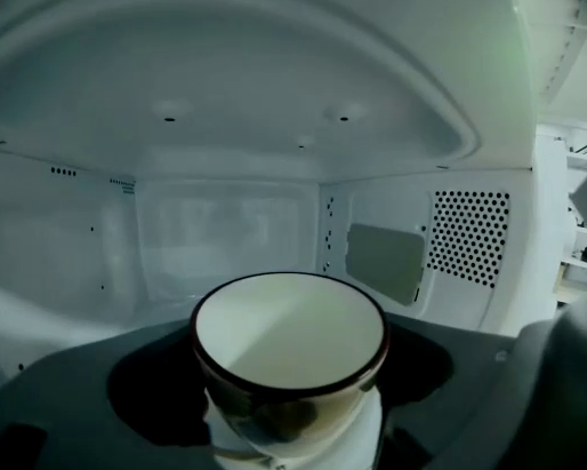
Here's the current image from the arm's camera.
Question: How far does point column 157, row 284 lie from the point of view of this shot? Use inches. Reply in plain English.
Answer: Measured from the camera, point column 157, row 284 is 7.9in away.

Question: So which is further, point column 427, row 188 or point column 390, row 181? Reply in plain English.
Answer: Checking point column 427, row 188 against point column 390, row 181, the farther from the camera turns out to be point column 390, row 181.

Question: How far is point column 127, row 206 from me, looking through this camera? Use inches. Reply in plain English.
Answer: The distance between the lens and point column 127, row 206 is 6.3in.

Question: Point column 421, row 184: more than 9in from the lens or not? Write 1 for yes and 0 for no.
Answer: 0

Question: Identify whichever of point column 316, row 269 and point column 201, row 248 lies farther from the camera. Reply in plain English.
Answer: Of point column 316, row 269 and point column 201, row 248, the more distant from the viewpoint is point column 316, row 269.

